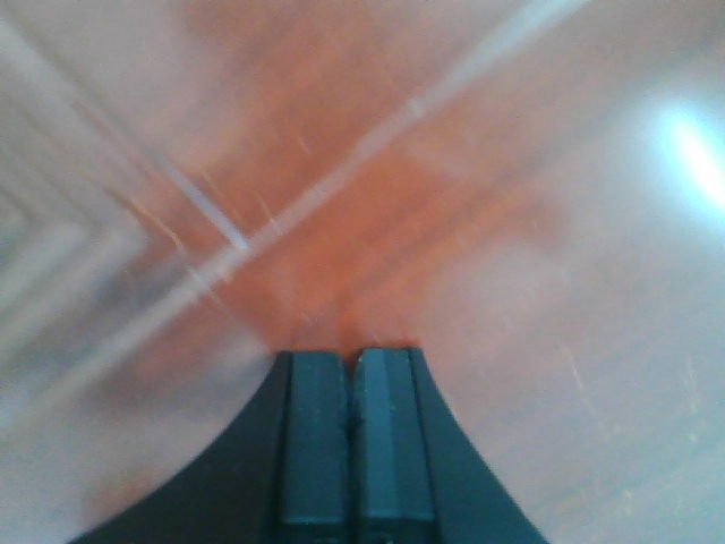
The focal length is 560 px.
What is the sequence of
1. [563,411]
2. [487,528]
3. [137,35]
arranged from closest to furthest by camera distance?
[487,528] → [137,35] → [563,411]

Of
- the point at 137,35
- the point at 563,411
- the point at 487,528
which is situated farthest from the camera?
the point at 563,411

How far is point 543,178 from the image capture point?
0.332ft

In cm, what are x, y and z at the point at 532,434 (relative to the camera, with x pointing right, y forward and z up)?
(4.1, 12.8, -4.2)

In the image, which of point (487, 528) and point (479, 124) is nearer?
point (487, 528)

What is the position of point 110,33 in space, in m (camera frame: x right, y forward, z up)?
(-0.039, 0.091, 0.035)

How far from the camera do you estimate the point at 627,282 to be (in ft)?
0.36

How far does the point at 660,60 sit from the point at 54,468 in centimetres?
14.6

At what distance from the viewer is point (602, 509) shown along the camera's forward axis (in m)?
0.14

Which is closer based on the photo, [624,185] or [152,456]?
[624,185]

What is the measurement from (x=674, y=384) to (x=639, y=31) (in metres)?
0.07

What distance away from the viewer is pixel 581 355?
0.387ft

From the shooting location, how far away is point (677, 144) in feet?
0.33

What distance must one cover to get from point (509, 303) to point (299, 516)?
0.06 m

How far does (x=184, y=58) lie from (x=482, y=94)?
0.05 meters

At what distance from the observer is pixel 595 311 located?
0.11 m

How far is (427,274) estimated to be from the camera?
110 mm

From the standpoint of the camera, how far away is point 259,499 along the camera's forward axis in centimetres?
6.6

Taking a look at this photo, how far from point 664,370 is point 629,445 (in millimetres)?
23

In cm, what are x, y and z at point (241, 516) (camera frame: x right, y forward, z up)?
(-1.2, 6.3, -3.0)

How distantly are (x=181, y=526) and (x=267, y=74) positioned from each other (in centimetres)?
6.7

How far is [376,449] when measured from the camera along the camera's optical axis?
0.08 meters

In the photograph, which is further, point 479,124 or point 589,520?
point 589,520
